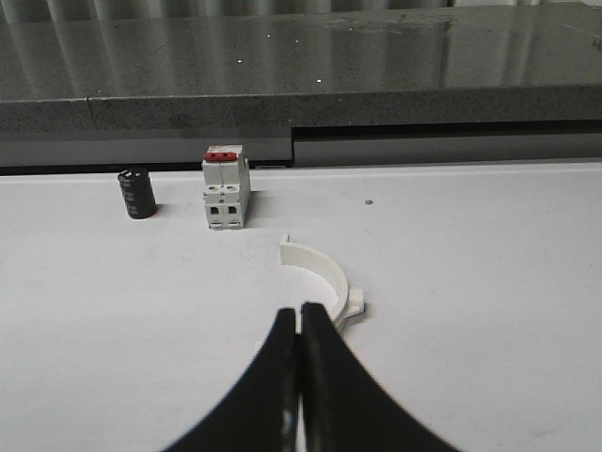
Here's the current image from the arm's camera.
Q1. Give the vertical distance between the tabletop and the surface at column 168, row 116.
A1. 7.5 cm.

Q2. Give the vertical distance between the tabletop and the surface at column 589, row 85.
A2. 9.2 cm.

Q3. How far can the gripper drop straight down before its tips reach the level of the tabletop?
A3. 16.1 cm.

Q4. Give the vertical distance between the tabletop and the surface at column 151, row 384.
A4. 0.0 cm.

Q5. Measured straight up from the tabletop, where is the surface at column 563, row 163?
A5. 0.0 cm.

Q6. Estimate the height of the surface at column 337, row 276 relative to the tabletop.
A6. 1.5 cm.

